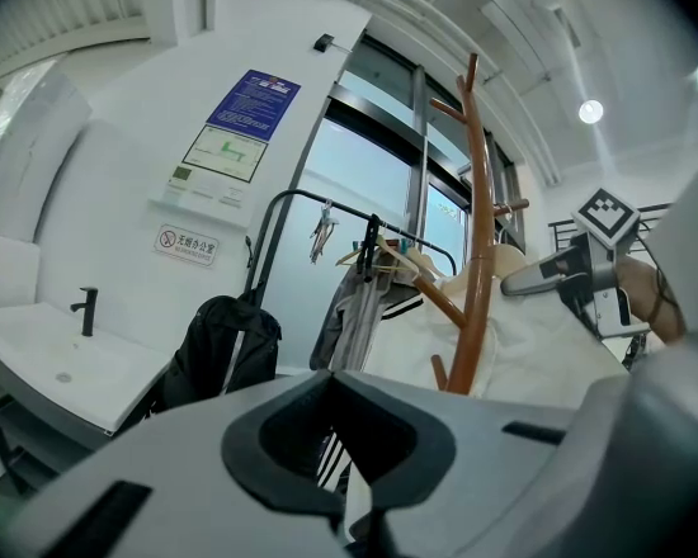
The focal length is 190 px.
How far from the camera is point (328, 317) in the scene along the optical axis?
957 mm

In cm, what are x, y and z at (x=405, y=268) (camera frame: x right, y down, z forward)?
(22.2, -4.2, 74.3)

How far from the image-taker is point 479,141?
10.67 inches

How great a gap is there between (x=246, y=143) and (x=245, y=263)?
19.55 inches

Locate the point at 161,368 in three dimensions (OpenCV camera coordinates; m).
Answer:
(-0.594, 0.293, 0.417)

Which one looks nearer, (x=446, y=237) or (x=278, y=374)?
(x=278, y=374)

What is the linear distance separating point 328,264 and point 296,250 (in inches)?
8.04

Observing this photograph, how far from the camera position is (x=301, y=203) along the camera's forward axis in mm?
1042

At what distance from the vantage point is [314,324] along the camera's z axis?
42.58 inches

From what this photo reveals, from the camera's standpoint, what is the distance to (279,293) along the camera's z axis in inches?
38.89

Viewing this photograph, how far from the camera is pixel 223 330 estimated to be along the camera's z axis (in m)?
0.496

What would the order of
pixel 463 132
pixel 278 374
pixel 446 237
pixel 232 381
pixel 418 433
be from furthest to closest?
pixel 463 132 → pixel 446 237 → pixel 278 374 → pixel 232 381 → pixel 418 433

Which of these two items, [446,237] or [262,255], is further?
[446,237]

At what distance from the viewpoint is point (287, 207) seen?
3.129ft

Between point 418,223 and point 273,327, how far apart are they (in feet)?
4.048

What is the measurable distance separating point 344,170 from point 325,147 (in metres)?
0.213

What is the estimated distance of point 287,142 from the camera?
699mm

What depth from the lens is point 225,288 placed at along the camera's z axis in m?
0.615

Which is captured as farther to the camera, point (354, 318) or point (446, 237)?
point (446, 237)

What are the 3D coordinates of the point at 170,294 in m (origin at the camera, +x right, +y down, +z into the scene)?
(-0.643, 0.058, 0.527)

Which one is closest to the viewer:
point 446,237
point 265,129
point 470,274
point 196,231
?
point 470,274

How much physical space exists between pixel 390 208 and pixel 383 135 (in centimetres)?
65.2

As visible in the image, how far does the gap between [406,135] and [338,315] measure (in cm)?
155.8
